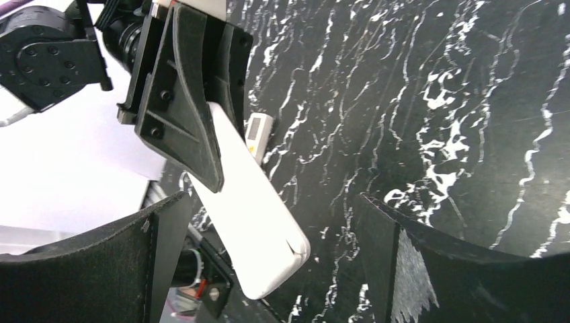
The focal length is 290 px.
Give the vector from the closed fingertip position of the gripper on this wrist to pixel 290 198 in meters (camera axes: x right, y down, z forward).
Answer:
(0.014, 0.031, 0.266)

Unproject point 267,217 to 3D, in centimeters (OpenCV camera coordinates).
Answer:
(-1.1, 3.0, 16.7)

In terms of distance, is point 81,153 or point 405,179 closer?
point 405,179

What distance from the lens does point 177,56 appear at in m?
0.19

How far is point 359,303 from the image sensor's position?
315 mm

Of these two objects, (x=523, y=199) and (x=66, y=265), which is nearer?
(x=66, y=265)

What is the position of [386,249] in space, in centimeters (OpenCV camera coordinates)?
(3.6, 3.0, 10.2)

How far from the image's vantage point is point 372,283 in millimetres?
118

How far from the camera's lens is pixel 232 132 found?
7.78 inches

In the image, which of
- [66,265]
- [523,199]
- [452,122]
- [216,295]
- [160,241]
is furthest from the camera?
[216,295]

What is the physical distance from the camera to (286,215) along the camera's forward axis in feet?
0.55

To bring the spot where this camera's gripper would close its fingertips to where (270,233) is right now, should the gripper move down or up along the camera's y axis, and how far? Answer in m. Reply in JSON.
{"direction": "down", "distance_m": 0.021}

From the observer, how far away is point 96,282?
0.07 meters

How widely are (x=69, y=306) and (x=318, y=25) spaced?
1.537ft

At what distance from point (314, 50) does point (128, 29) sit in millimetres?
274

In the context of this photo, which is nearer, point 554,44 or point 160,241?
point 160,241

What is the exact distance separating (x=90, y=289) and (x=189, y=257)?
46.5 cm

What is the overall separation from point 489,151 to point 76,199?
0.77m

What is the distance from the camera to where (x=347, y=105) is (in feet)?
1.25

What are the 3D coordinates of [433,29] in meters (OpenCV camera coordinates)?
(0.165, -0.150, 0.322)

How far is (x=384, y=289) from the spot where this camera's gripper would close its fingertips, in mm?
68

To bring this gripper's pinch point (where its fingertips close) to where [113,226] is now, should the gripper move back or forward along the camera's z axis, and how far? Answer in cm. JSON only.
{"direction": "back", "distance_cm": 5.2}

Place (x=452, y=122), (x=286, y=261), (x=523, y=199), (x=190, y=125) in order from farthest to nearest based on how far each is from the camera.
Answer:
(x=452, y=122)
(x=523, y=199)
(x=190, y=125)
(x=286, y=261)

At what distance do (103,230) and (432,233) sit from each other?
10.5 centimetres

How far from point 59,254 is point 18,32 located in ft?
0.74

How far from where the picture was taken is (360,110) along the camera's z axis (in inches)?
14.41

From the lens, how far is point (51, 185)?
0.61m
